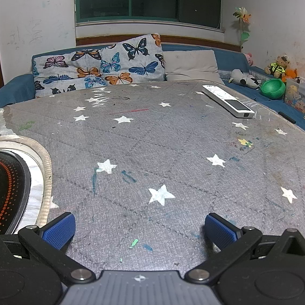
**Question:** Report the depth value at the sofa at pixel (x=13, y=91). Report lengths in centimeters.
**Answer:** approximately 101.8 cm

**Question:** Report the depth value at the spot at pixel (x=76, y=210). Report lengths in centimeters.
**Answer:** approximately 15.5 cm

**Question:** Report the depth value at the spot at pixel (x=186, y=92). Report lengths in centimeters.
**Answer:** approximately 44.8 cm

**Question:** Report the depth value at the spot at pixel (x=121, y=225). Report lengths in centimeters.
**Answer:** approximately 14.6 cm

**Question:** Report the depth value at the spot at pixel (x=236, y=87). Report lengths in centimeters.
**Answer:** approximately 175.6 cm

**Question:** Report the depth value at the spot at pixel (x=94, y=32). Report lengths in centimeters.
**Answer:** approximately 186.7 cm

